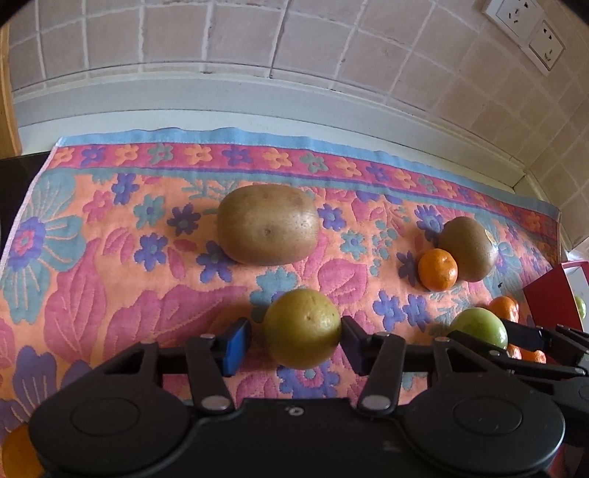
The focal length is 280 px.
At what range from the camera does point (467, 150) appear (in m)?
0.352

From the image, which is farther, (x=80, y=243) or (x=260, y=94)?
(x=260, y=94)

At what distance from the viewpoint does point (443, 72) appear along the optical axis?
9.80 inches

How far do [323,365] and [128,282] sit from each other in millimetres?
140

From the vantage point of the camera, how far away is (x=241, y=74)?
0.252 meters

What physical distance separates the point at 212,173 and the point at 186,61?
152mm

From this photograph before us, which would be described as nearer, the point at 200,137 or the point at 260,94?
the point at 200,137

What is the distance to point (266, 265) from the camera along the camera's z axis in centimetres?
17.5

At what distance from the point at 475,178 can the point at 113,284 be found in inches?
19.78

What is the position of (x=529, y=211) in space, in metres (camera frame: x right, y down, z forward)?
(0.410, -0.085, 0.345)

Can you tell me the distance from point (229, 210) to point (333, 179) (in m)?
0.134

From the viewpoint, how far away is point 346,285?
0.663 ft

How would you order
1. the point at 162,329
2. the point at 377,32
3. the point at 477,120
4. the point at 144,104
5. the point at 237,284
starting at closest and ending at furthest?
the point at 162,329 < the point at 237,284 < the point at 377,32 < the point at 144,104 < the point at 477,120

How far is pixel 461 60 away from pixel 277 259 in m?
0.339

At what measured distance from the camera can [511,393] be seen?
0.167 feet

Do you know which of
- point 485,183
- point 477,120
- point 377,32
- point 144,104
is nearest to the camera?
point 377,32

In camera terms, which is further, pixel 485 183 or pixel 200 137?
pixel 485 183

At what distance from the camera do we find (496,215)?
329 millimetres

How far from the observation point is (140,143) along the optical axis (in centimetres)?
22.0

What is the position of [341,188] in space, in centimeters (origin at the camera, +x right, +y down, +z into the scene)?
(4.3, -6.9, 25.4)

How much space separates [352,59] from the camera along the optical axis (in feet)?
0.805

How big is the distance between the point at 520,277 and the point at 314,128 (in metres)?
0.335

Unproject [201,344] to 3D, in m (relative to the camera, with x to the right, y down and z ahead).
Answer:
(-0.035, 0.032, 0.094)
